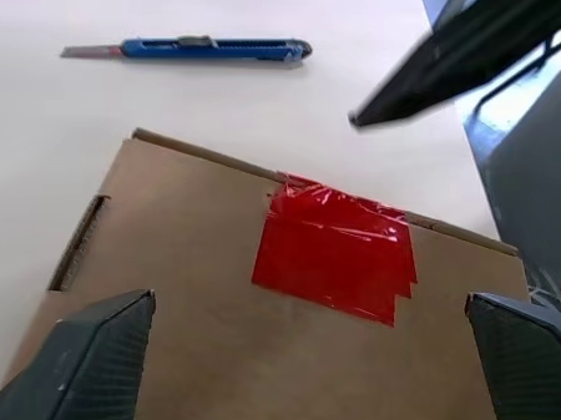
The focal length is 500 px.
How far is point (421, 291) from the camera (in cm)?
14.9
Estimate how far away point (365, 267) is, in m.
0.149
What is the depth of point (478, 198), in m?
0.272
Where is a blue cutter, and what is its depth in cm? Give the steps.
Position in the image: (212, 50)
Edge pixels: (68, 46), (312, 51)
Size in pixels = sqrt((312 - 68)^2 + (51 - 46)^2) = 244 px
True size ≈ 13.8 cm
Distance = focal length * true size / size in pixels = 500 * 13.8 / 244 = 28.3 cm
